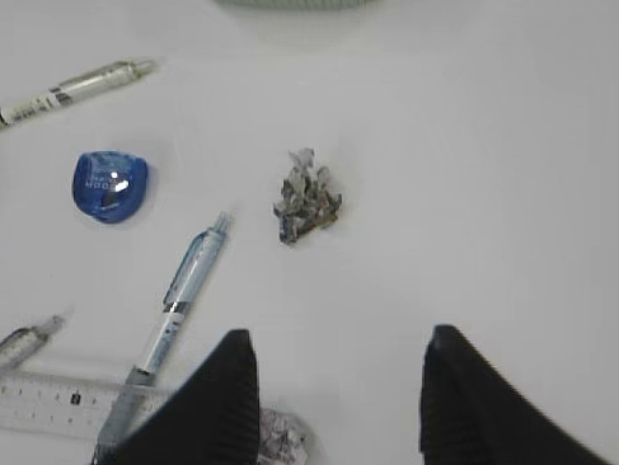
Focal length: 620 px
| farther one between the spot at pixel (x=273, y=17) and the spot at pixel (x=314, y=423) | spot at pixel (x=273, y=17) |
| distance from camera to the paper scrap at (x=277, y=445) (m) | 0.31 |
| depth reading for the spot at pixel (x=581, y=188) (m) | 0.34 |
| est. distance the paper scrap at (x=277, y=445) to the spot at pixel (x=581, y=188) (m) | 0.21 |
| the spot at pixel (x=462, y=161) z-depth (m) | 0.35 |
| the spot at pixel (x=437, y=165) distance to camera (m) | 0.35 |
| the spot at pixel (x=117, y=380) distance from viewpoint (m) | 0.34 |
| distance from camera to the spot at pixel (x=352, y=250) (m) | 0.34 |
